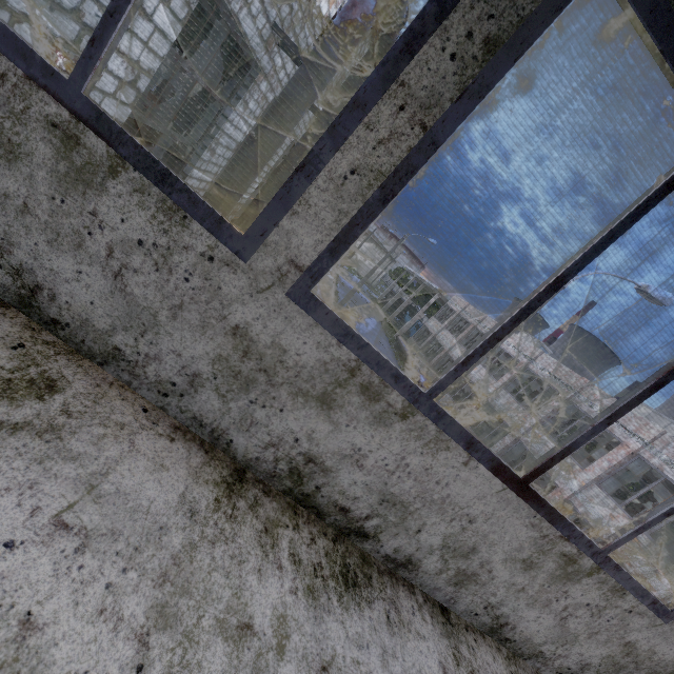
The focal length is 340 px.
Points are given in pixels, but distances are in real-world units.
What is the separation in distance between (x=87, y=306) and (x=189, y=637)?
1240mm

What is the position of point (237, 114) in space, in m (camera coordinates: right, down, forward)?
(-2.25, -5.03, 7.61)

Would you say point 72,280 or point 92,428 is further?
point 72,280

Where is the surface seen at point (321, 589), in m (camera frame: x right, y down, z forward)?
(-0.07, 1.09, 1.46)

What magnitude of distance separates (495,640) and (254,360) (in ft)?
7.62

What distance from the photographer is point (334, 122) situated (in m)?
1.17

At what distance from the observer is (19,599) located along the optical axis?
0.82m

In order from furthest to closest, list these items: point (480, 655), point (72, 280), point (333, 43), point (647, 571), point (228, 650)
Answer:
point (647, 571) > point (333, 43) > point (480, 655) > point (72, 280) > point (228, 650)

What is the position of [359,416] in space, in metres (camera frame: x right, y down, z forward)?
(0.11, 0.37, 1.56)

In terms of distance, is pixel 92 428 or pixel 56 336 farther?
pixel 56 336

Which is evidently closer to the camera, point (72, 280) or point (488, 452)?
point (72, 280)

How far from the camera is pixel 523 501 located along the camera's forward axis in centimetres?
173

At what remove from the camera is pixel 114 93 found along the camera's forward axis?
4.36 meters

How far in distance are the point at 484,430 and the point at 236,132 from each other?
33204 millimetres

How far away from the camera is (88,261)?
4.37ft

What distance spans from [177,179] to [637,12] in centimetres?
162

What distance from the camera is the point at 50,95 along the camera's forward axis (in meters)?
1.15

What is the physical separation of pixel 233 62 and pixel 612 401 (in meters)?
20.9

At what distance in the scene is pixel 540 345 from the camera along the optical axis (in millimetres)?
29938

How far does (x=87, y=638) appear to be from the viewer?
0.85 meters

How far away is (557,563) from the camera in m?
1.88

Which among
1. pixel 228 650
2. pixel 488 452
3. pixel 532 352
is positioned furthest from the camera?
pixel 532 352

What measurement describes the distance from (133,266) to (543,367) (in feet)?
82.5
